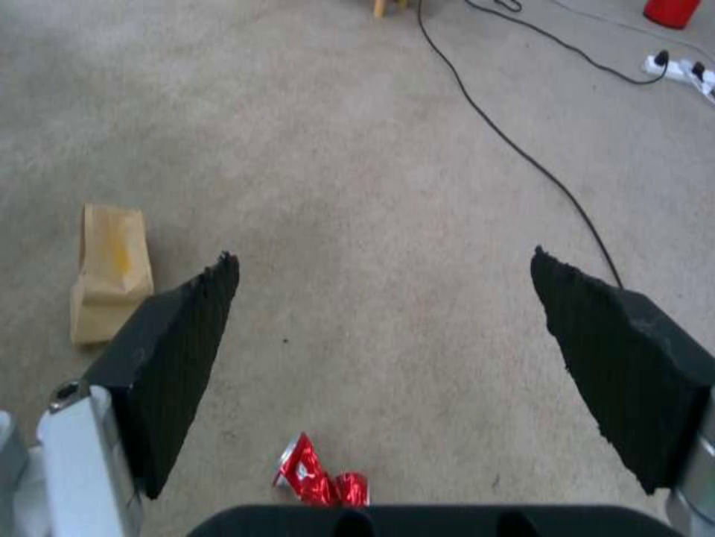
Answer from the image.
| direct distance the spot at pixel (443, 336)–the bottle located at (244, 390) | not visible |
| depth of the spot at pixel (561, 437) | 49.7 cm |
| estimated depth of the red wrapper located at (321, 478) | 39.5 cm |
